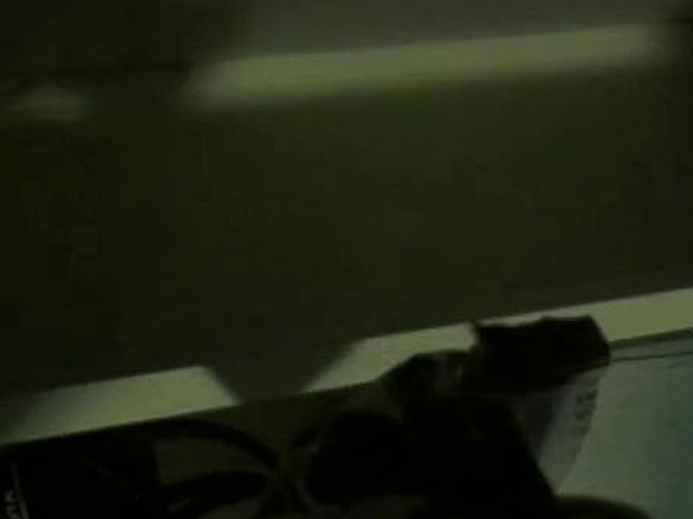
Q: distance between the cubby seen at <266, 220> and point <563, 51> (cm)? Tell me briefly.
roughly 24.7 centimeters
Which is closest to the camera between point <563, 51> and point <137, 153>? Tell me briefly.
Point <137, 153> is in front.
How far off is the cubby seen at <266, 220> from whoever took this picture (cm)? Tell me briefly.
73.0 centimeters or so.
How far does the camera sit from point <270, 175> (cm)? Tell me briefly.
Point <270, 175> sits about 73.4 centimeters away.
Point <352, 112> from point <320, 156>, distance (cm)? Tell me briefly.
Roughly 3.8 centimeters.
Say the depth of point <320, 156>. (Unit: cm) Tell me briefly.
Somewhere near 74.8 centimeters.
